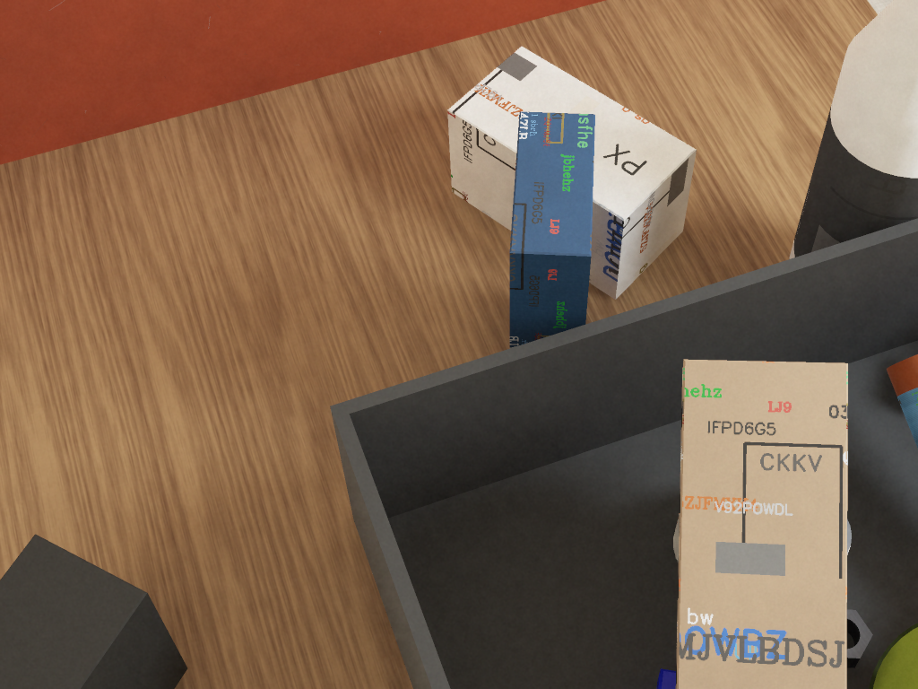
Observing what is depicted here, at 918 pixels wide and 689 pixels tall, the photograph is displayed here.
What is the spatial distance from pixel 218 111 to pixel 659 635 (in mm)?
456

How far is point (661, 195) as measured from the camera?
0.796m

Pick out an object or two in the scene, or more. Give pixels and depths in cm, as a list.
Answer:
- box [550,225]: 65.3 cm

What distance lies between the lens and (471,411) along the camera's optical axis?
69.6cm

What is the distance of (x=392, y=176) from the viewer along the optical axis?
0.895 metres

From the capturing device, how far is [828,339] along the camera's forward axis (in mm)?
770

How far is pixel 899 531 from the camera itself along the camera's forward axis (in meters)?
0.744

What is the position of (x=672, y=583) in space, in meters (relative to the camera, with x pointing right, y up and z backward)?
(0.112, -0.125, -0.731)

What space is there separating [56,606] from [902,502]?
44.0cm

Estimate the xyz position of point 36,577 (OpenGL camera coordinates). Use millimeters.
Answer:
(-194, -107, -641)

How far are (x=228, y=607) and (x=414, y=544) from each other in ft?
0.340

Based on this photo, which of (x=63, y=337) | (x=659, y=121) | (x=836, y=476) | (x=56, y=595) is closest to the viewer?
(x=836, y=476)

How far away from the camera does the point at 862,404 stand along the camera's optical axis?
2.585ft

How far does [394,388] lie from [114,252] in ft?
0.932

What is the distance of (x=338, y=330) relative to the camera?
0.830m

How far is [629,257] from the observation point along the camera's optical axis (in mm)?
813

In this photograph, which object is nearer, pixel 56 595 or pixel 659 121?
pixel 56 595

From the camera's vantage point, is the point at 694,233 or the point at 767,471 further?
the point at 694,233
